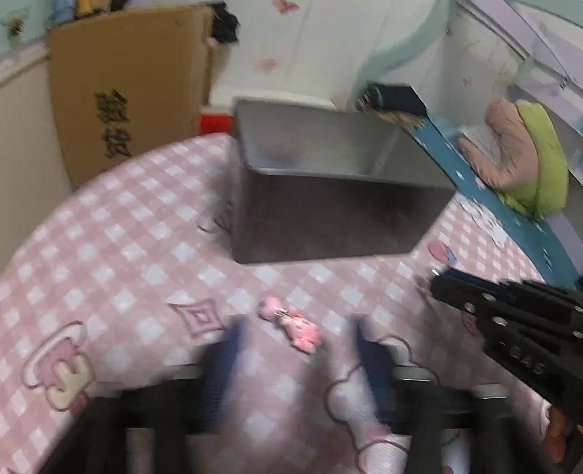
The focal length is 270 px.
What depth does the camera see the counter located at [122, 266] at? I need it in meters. 0.143m.
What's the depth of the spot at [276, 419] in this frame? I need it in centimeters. 10.8cm.
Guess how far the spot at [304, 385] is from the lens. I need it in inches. 4.8in.
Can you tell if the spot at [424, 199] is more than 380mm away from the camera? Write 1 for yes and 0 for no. 0
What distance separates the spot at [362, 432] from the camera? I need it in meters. 0.110m.
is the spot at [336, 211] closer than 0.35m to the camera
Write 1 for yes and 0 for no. 1
